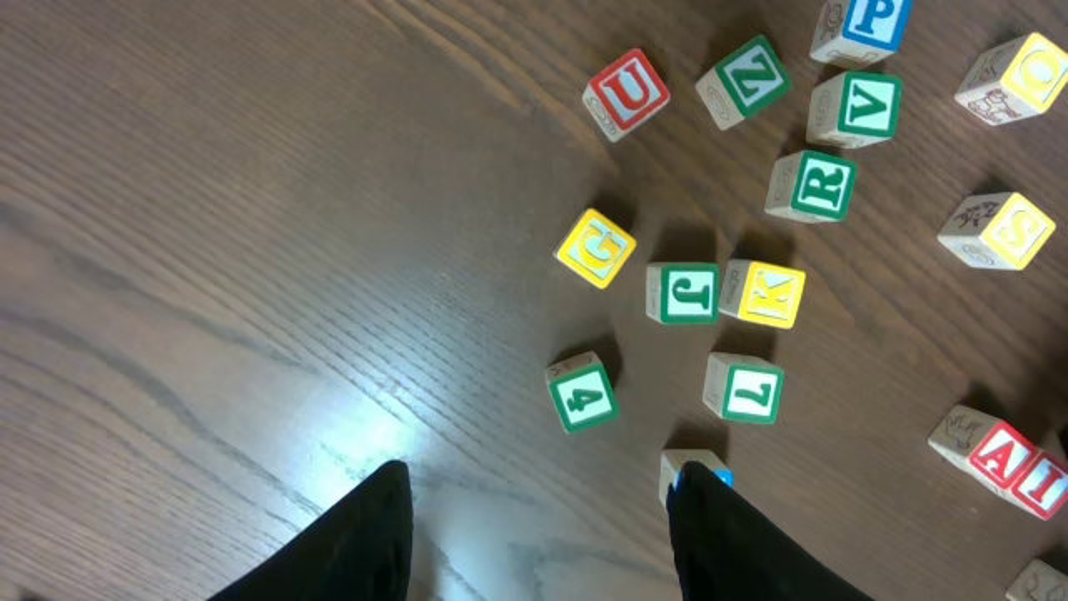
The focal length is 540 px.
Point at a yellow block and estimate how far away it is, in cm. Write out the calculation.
Location: (594, 249)
Edge pixels: (570, 230), (621, 266)
Apparent size = sqrt((621 - 570)**2 + (266 - 230)**2) = 62 px
Physical size ~ 3.1 cm
Depth = focal length * physical size / apparent size = 540 * 3.1 / 62 = 27.0 cm
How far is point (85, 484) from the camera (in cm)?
30.3
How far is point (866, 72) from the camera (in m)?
0.289
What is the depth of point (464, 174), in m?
0.291
